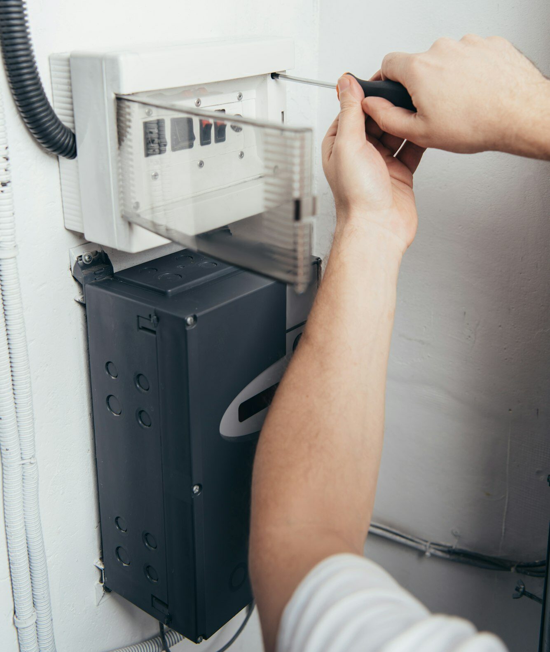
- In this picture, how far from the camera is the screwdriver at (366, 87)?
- Estimated at 0.974 m.
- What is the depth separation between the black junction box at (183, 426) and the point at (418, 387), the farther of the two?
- 0.357 m more distance.
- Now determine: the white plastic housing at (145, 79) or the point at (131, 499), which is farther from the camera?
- the point at (131, 499)
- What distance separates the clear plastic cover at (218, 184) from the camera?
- Depth: 0.915 m.
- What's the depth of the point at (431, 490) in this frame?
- Close to 1.359 m.
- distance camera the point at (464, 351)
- Somewhere near 1.256 m.
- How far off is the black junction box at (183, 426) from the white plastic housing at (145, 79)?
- About 0.341 m.
